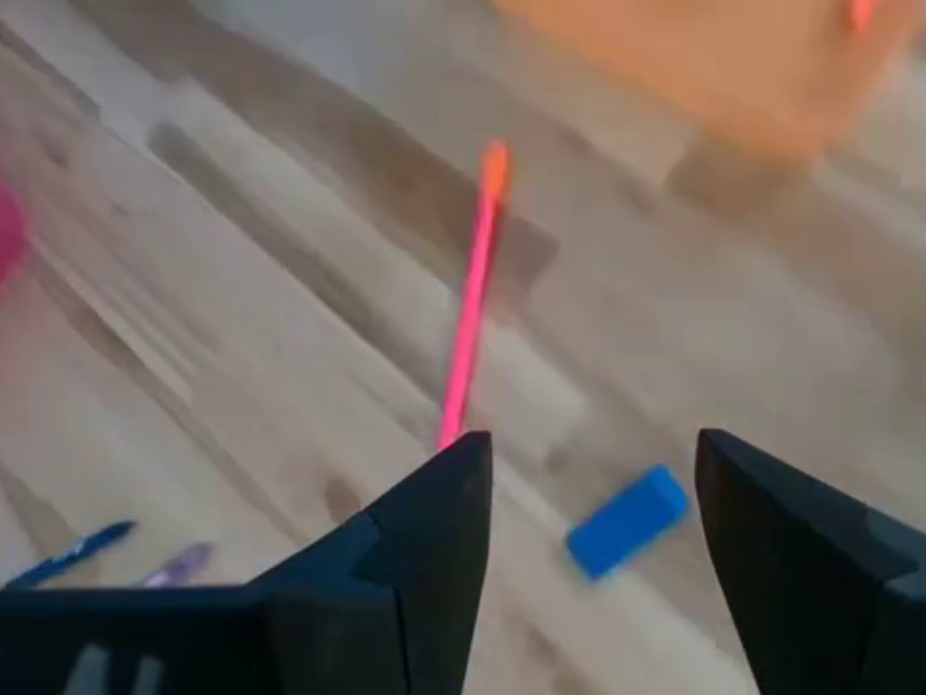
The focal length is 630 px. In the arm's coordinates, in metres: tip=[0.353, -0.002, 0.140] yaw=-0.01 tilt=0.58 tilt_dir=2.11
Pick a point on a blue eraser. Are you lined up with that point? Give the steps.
Blue eraser: pixel (649, 504)
Spot straight below the gripper: (688, 440)
Error right in the image ≈ -0.016 m
Error up in the image ≈ -0.025 m
Image right, in the arm's axes = (cos(yaw), sin(yaw)) = (cos(-0.01), sin(-0.01)) = (1.000, -0.010)
Image up, in the arm's axes = (-sin(yaw), cos(yaw)) = (0.010, 1.000)
Move = error right × image right + error up × image up = -0.016 × (1.000, -0.010) + (-0.025) × (0.010, 1.000) = (-0.016, -0.025) m
New position = tip + move = (0.353, -0.002) + (-0.016, -0.025) = (0.337, -0.027) m
Length of the move = √((-0.016)² + (-0.025)²) = 0.030 m
Lined up (within 0.02 m)? 0.030 ≥ 0.02, so no
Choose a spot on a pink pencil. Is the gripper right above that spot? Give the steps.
Pink pencil: pixel (498, 151)
Spot straight below the gripper: (688, 440)
Error right in the image ≈ -0.078 m
Error up in the image ≈ 0.126 m
Image right, in the arm's axes = (cos(yaw), sin(yaw)) = (cos(-0.01), sin(-0.01)) = (1.000, -0.010)
Image up, in the arm's axes = (-sin(yaw), cos(yaw)) = (0.010, 1.000)
Move = error right × image right + error up × image up = -0.078 × (1.000, -0.010) + 0.126 × (0.010, 1.000) = (-0.077, 0.127) m
New position = tip + move = (0.353, -0.002) + (-0.077, 0.127) = (0.276, 0.125) m
Length of the move = √((-0.077)² + 0.127²) = 0.149 m
Lined up (within 0.02 m)? 0.149 ≥ 0.02, so no
